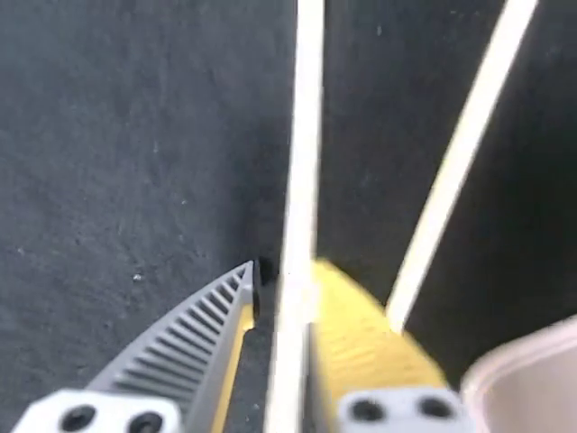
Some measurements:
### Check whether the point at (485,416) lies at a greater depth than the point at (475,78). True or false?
True

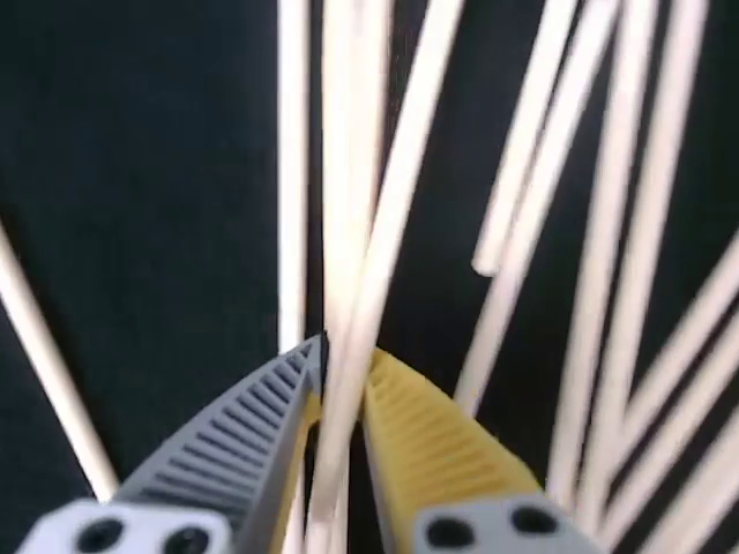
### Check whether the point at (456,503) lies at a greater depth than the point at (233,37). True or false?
False

